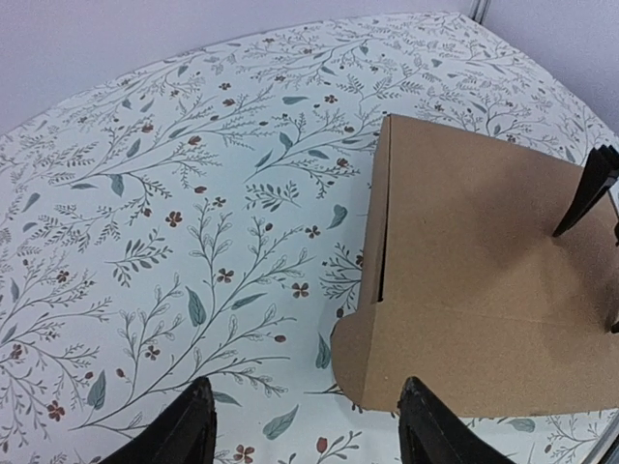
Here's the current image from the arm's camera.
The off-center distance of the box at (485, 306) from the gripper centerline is 10.8 cm to the right.
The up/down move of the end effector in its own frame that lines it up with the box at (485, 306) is 3.2 cm down.
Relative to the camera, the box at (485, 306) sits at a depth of 17.8 cm.
